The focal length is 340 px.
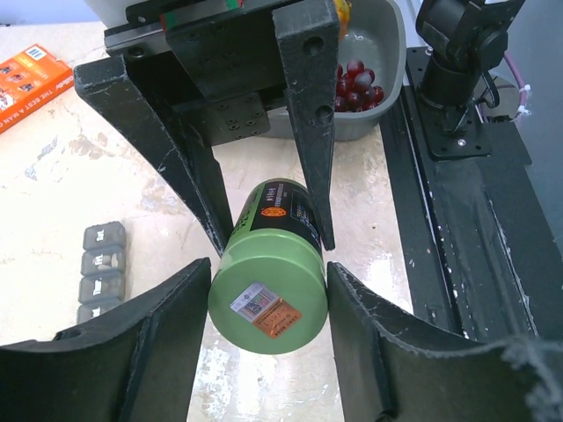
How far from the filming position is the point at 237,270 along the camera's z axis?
5.23 inches

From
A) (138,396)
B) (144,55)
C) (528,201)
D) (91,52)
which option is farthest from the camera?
(91,52)

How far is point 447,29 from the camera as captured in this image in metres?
0.339

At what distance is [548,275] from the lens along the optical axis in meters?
0.328

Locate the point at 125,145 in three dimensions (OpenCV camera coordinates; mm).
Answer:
(-213, -90, 450)

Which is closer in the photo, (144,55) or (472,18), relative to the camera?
(144,55)

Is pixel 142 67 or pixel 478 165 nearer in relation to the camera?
pixel 142 67

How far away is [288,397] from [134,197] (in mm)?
280

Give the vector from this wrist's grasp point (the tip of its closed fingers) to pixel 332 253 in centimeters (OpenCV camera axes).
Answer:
(5.5, 1.7, 21.3)

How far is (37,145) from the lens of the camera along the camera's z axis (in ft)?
1.504

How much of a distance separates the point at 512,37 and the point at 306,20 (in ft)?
1.775

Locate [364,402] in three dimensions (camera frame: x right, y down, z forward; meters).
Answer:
(0.019, 0.046, 0.083)

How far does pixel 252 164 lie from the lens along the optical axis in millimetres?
423

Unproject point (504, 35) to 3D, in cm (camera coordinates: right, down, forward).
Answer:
(21.1, -17.3, 32.8)

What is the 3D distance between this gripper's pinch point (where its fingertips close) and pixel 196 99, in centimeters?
8.8

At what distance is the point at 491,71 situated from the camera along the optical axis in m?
0.469

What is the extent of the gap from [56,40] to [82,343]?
699 mm

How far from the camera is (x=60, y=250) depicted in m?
0.379

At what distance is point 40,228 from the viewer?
1.293 ft

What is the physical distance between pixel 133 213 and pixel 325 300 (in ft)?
1.072

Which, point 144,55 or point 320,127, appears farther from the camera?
point 320,127

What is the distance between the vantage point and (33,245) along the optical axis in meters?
0.383

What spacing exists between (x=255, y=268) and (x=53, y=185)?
16.12 inches

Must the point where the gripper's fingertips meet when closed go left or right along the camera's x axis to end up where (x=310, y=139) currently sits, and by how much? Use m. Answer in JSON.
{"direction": "right", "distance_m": 0.019}

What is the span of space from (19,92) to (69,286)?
0.311 meters

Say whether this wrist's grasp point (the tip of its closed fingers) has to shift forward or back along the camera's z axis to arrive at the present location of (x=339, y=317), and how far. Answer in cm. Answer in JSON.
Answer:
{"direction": "back", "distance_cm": 3.3}

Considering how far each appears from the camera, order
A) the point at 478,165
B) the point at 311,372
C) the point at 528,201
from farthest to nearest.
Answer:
the point at 478,165, the point at 528,201, the point at 311,372
